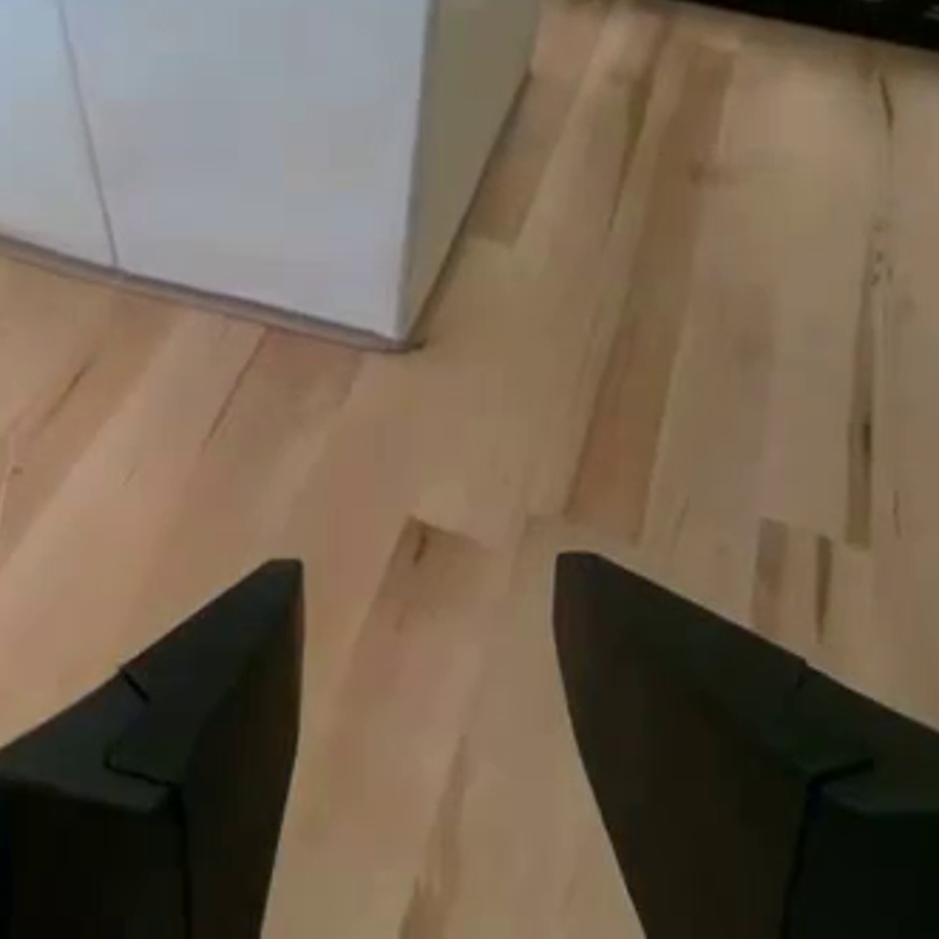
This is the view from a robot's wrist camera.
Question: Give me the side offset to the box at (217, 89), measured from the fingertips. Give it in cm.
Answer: left by 5.5

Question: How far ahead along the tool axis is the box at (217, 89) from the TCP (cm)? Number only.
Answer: 26.9

